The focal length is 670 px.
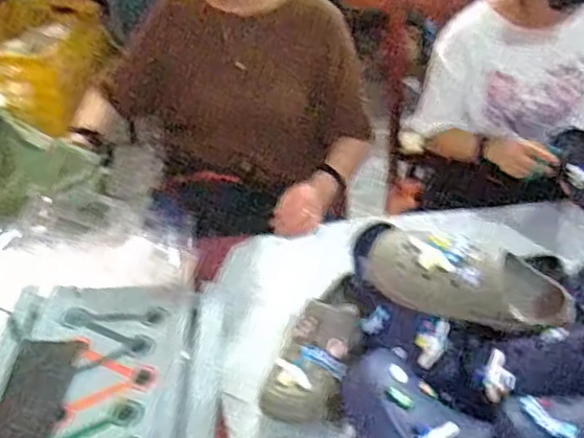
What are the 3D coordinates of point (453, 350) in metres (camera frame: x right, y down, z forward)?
(0.203, 0.165, 0.827)

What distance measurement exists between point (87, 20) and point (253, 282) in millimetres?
1648

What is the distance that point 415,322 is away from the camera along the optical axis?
869 mm

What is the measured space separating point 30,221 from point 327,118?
1.886 ft

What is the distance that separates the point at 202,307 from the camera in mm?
958

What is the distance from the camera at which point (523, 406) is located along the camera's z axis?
661 mm

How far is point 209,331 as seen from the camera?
933 mm

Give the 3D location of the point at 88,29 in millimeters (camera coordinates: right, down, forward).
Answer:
(-704, -658, 2412)

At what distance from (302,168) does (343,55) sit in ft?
0.78

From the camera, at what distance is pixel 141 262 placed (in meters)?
1.10

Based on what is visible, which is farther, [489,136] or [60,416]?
[489,136]

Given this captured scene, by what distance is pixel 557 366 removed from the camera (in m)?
0.72

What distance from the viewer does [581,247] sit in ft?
3.57

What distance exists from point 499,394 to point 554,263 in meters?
0.28

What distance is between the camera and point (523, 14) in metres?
1.19

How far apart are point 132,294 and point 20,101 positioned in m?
1.64

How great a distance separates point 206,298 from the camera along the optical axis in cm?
97.1

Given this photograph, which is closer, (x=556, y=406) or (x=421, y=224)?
(x=556, y=406)

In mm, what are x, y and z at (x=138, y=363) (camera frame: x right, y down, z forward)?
(-196, 186, 887)

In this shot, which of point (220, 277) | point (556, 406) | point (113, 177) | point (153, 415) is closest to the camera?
point (556, 406)

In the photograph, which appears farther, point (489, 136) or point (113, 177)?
point (113, 177)

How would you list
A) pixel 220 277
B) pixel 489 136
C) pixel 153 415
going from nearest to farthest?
pixel 153 415, pixel 220 277, pixel 489 136

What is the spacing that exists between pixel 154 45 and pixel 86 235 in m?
0.45
